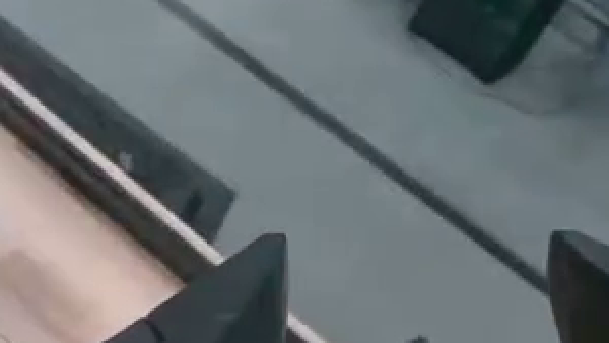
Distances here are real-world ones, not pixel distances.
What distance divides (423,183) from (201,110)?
28.53 inches

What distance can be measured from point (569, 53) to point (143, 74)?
7.148 feet

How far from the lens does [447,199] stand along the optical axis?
2.08 m

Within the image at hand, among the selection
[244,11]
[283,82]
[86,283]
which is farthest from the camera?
[244,11]

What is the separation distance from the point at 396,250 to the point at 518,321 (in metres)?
0.40

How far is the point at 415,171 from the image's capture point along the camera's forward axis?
2.12 metres

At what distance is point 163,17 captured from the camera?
2.20m

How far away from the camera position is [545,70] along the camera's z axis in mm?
2982

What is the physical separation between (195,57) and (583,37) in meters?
1.94

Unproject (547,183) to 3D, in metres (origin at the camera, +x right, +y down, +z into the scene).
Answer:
(0.889, 0.044, 2.357)

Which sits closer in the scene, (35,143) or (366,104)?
(35,143)

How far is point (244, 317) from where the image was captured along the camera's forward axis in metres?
0.08

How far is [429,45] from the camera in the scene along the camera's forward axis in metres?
2.73

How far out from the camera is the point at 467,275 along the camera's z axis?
188.2cm

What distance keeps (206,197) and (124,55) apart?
3.788ft

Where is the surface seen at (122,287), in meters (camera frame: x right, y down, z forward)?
(-0.140, 0.090, 0.532)

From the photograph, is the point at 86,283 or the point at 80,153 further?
the point at 80,153

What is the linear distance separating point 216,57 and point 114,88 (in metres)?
0.38

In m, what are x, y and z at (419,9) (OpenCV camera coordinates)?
(0.482, -0.679, 2.704)

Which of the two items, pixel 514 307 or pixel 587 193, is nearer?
pixel 514 307

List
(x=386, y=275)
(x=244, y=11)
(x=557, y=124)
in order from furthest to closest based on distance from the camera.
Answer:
(x=557, y=124)
(x=244, y=11)
(x=386, y=275)

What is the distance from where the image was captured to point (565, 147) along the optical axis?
2.58 meters

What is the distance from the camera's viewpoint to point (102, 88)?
187.2 centimetres
